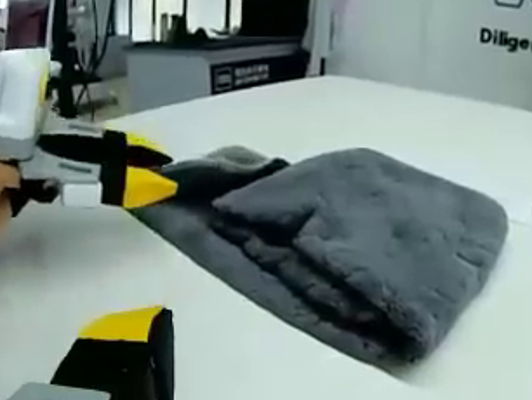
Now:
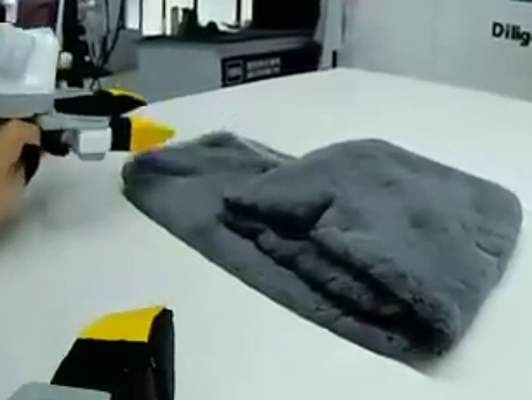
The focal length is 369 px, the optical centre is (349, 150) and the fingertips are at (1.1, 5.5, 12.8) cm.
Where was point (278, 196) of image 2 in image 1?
[265, 206]
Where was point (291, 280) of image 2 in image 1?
[274, 285]
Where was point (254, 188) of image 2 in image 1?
[243, 197]
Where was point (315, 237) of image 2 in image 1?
[297, 245]
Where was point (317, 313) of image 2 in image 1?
[297, 318]
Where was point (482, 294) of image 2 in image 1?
[461, 304]
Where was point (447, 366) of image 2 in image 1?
[421, 373]
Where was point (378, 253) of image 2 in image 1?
[354, 261]
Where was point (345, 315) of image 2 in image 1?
[323, 321]
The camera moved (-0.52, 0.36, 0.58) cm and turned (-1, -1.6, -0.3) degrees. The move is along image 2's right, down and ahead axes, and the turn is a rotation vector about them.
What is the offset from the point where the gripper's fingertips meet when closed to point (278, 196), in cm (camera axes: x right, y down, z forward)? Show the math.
Same point in image 1: (265, 206)
Lens distortion: small
Without the rotation = (265, 206) rotated by (1, 1.6, 0.3) degrees = (276, 199)
Disparity in y = 199 - 196 = 3 px, too small to triangulate
Depth: about 25.5 cm
Right of the camera: about -5.0 cm
Down from the camera: about 3.3 cm
Offset = (right, down, depth) - fingertips = (-5.0, 3.3, 25.5) - (1.1, 5.5, 12.8) = (-6.1, -2.2, 12.7) cm
If I closed now, would that point be between the fingertips? no
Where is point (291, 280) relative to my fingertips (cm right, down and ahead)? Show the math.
Same point in image 1: (274, 285)
Lens distortion: small
Without the rotation = (274, 285) rotated by (1, 1.6, 0.3) degrees = (284, 277)
Disparity in x = 284 - 291 = -7 px, too small to triangulate
Depth: about 22.6 cm
Right of the camera: about -3.8 cm
Down from the camera: about 8.4 cm
Offset = (right, down, depth) - fingertips = (-3.8, 8.4, 22.6) - (1.1, 5.5, 12.8) = (-4.9, 2.9, 9.8) cm
If I closed now, would that point be between the fingertips? no
